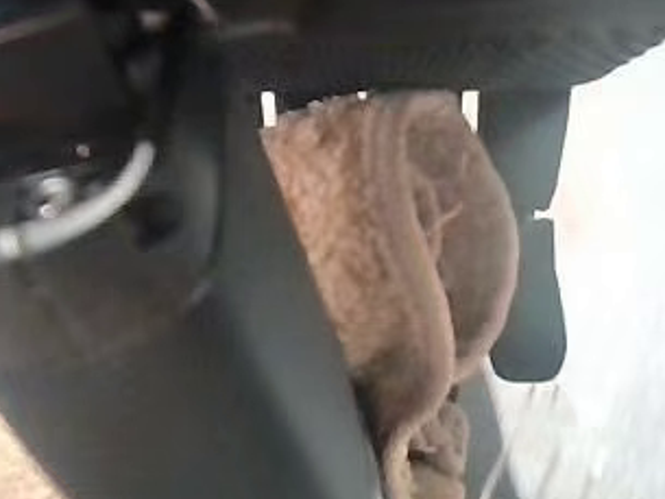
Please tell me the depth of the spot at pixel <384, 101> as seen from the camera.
0.085 m.
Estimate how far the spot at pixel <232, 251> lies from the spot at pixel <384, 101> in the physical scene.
0.033 m.
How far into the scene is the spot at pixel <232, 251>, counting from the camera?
0.063 m.
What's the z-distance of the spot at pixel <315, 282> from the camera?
0.081 m.
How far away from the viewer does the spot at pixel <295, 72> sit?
0.067 m.
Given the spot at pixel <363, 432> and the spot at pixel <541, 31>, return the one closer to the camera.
The spot at pixel <541, 31>.
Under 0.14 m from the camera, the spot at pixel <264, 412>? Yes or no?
Yes.
